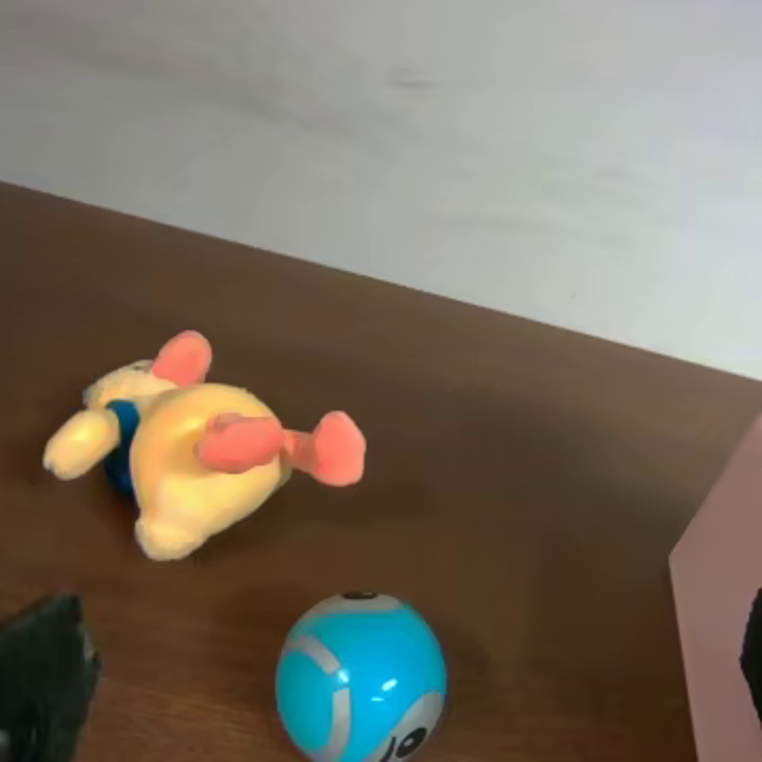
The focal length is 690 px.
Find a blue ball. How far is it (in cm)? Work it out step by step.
Location: (360, 663)
Edges: (276, 677), (445, 677)
Size in the image = 445 − 276 = 169 px
True size ≈ 5.6 cm
Distance from the camera = focal length × true size / size in the image = 690 × 5.6 / 169 = 22.9 cm
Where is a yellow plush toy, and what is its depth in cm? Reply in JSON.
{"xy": [195, 447], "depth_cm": 25.7}
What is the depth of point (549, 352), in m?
0.577
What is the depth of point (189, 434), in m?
0.278
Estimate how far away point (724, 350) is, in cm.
63.7
